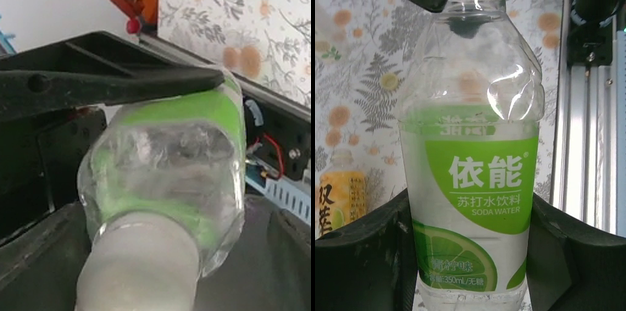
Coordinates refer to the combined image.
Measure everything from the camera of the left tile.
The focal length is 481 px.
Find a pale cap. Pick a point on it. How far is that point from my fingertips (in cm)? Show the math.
Where the fingertips would meet: at (176, 214), depth ~ 14.9 cm
Pale cap: at (140, 284), depth ~ 12.4 cm
Ahead = object depth - fingertip depth = 12.4 - 14.9 = -2.5 cm
Right of the fingertips ~ -0.9 cm
Down from the fingertips ~ 1.5 cm
Distance = sqrt(ahead**2 + right**2 + down**2) = sqrt((-2.5)**2 + (-0.9)**2 + 1.5**2) = 3.1 cm
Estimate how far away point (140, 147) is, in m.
0.16
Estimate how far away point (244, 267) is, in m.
0.68
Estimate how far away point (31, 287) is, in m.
0.10
